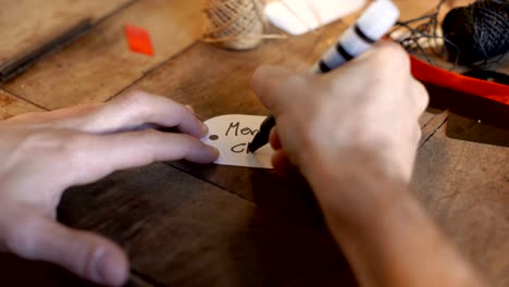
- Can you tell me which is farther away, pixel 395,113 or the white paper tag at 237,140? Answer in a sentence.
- In terms of distance to the camera, between pixel 395,113 and the white paper tag at 237,140 the larger belongs to the white paper tag at 237,140.
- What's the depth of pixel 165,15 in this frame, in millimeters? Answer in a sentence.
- The range from the camera to pixel 165,15 is 662 millimeters.
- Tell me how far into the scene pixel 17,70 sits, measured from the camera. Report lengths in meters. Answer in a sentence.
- Looking through the camera, pixel 17,70 is about 0.605 meters away.
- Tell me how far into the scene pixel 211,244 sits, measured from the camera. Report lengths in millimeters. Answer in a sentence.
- From the viewpoint of this photo, pixel 211,244 is 471 millimeters away.
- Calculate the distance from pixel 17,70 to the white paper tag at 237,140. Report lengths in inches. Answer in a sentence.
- The distance of pixel 17,70 from the white paper tag at 237,140 is about 7.0 inches.
